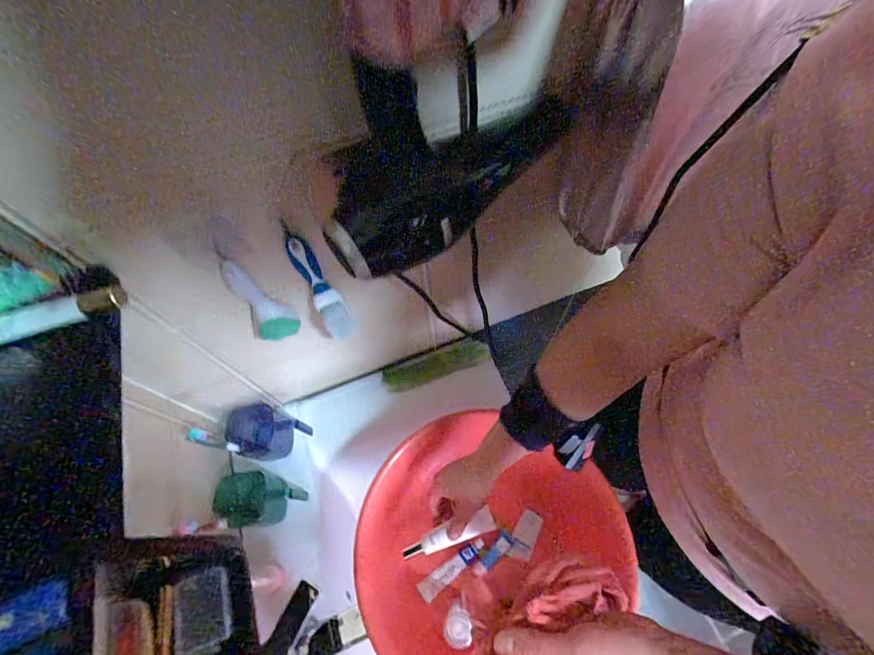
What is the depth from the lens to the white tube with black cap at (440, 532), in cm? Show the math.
Opposite edges: (402, 555), (492, 516)
Physical span across the line of sight ≈ 13.4 cm
Span in the image = √((492 − 402)² + (555 − 516)²) = 98 px
Focal length ≈ 400 px
Depth = focal length × physical span ÷ span in the image = 400 × 13.4 ÷ 98 = 54.7 cm
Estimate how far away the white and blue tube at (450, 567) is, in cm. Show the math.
Opposite edges: (421, 596), (481, 539)
Physical span across the line of sight ≈ 12.6 cm
Span in the image = √((481 − 421)² + (596 − 539)²) = 83 px
Depth = focal length × physical span ÷ span in the image = 400 × 12.6 ÷ 83 = 60.7 cm
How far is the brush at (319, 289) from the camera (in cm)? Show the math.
Opposite edges: (288, 229), (343, 339)
Physical span across the line of sight ≈ 14.4 cm
Span in the image = √((343 − 288)² + (339 − 229)²) = 123 px
Depth = focal length × physical span ÷ span in the image = 400 × 14.4 ÷ 123 = 46.8 cm
